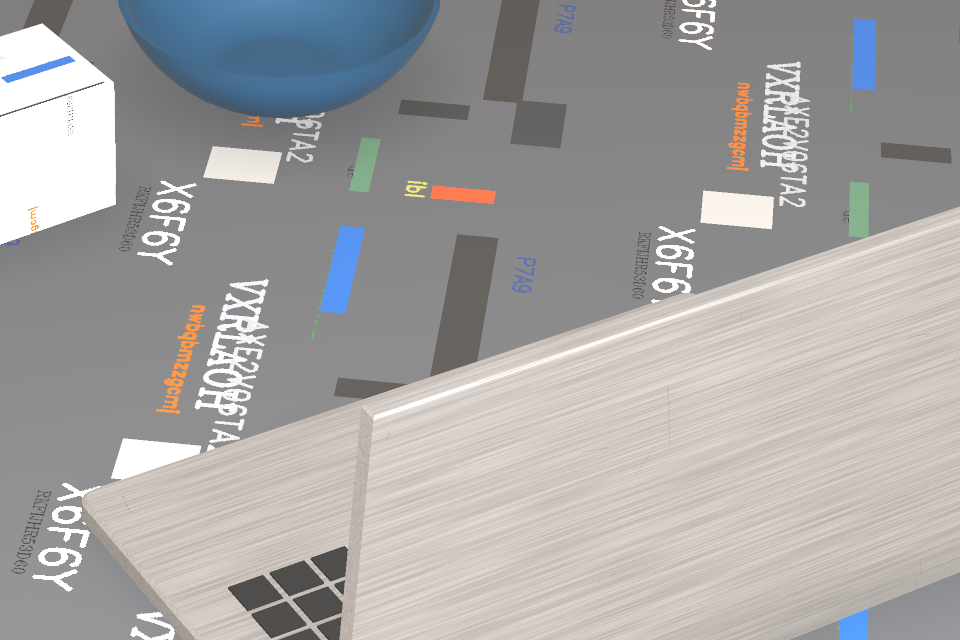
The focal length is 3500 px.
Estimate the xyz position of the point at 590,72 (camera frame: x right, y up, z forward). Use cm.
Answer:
(5.6, 12.5, 176.5)

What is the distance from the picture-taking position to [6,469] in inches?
58.14

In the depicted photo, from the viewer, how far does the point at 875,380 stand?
1.329 meters

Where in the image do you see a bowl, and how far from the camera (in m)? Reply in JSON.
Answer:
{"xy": [280, 49], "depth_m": 1.762}

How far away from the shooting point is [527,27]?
5.901 ft

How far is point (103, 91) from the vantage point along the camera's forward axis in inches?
63.23

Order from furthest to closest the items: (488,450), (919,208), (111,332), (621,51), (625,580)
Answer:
(621,51) → (919,208) → (111,332) → (625,580) → (488,450)

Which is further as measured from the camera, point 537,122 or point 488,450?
point 537,122

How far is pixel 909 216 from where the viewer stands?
5.473ft

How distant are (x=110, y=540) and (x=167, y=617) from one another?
0.162 feet

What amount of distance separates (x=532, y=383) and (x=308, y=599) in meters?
0.217

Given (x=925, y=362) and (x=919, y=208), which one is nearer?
(x=925, y=362)

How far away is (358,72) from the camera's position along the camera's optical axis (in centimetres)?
166.7

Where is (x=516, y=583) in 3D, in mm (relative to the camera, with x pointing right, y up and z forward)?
(13, -96, 1281)

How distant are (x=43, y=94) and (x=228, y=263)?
11.4cm

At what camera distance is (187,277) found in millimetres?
1600

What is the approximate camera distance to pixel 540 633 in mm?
1308

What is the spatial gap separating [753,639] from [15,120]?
0.430 m
